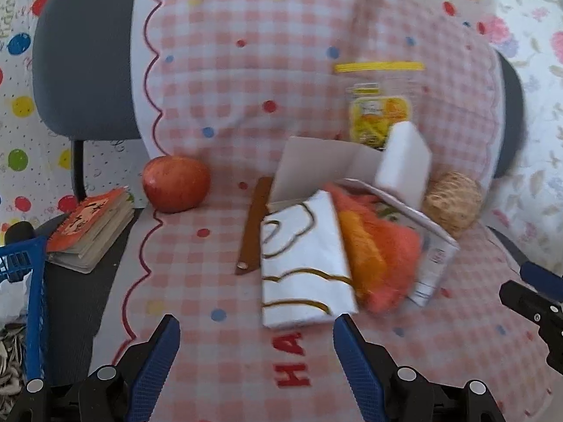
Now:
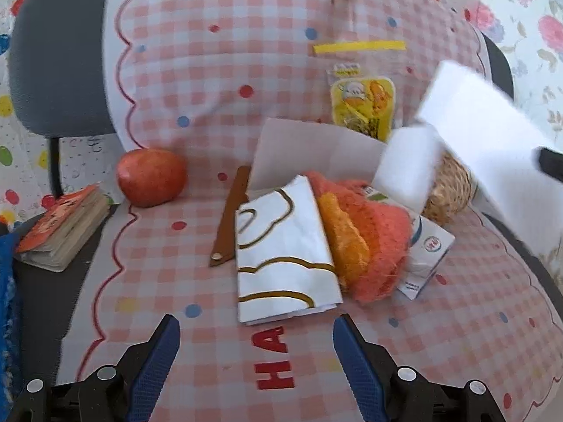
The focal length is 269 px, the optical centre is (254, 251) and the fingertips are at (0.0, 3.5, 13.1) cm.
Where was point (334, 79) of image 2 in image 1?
[354, 97]
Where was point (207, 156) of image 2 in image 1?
[230, 166]
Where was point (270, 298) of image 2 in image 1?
[291, 305]
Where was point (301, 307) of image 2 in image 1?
[319, 314]
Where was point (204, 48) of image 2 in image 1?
[230, 62]
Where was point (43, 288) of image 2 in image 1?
[70, 289]
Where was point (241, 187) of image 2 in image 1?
[263, 198]
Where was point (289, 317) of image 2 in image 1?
[308, 323]
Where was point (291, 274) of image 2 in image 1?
[311, 285]
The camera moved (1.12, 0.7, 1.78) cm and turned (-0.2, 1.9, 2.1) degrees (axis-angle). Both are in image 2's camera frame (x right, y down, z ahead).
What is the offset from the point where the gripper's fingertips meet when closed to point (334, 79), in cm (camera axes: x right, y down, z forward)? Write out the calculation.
In image 1: (354, 97)
Lens distortion: too large to triangulate
Depth ≈ 24.3 cm
Right of the camera ≈ 8.9 cm
Down from the camera ≈ -18.9 cm
Offset = (right, down, depth) - fingertips = (8.9, -18.9, 24.3) - (0.0, 3.5, 13.1) = (8.9, -22.4, 11.2) cm
Is that point where the fingertips would close? no
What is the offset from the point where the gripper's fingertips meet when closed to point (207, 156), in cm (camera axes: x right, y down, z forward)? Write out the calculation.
In image 1: (230, 166)
Lens distortion: too large to triangulate
Depth ≈ 30.4 cm
Right of the camera ≈ -5.7 cm
Down from the camera ≈ -11.3 cm
Offset = (right, down, depth) - fingertips = (-5.7, -11.3, 30.4) - (0.0, 3.5, 13.1) = (-5.7, -14.8, 17.3) cm
Is that point where the fingertips would close? no
